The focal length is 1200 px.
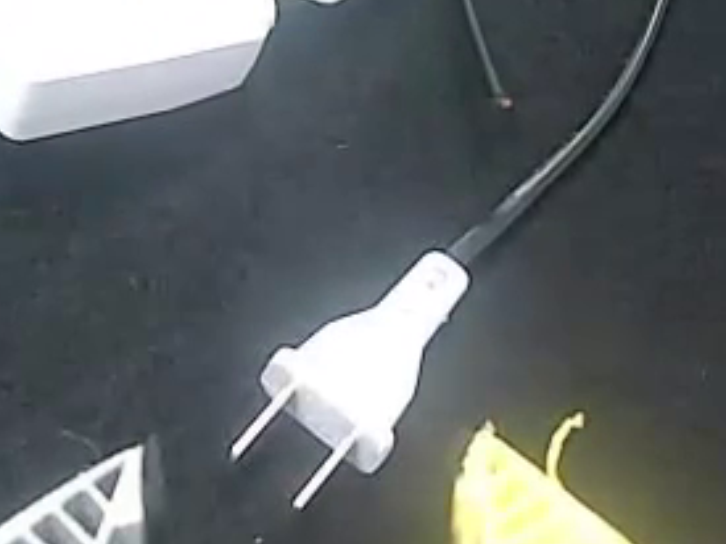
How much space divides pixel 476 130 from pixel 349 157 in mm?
27

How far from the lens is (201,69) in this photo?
0.21m

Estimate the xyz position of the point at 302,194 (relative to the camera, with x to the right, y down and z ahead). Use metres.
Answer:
(-0.011, -0.014, 0.219)

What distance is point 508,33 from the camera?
9.82 inches

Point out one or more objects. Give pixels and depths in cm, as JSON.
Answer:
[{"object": "white two-prong plug", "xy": [349, 386], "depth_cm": 19.1}]

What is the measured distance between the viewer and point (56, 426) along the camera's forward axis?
0.618 feet

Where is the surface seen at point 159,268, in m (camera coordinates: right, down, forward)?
(-0.035, -0.001, 0.205)

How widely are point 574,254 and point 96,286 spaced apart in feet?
0.29

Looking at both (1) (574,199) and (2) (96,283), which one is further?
(1) (574,199)

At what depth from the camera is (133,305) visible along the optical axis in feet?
0.66

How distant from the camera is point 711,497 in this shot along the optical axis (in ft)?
0.70

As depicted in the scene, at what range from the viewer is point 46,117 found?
0.20 m

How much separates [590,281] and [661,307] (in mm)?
14

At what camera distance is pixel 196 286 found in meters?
0.20

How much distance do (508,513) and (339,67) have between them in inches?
5.20

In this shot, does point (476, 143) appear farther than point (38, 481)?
Yes

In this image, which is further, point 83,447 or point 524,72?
point 524,72

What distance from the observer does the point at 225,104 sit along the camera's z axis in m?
0.22
